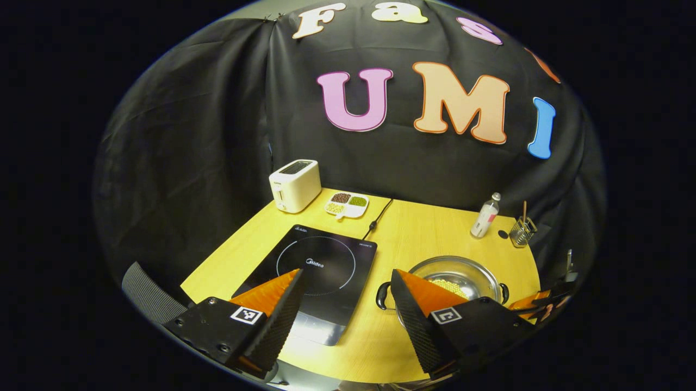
Input: Give me the depth of the white toaster at [295, 184].
Output: 0.598 m
Input: Give me the depth of the steel pot at [462, 267].
Output: 0.332 m
Input: Give me the depth of the bottle at [485, 215].
Output: 0.424 m
Input: Give me the depth of pixel [487, 258].
Output: 0.385 m
Input: Give me the depth of the black induction cooktop at [318, 266].
Output: 0.388 m
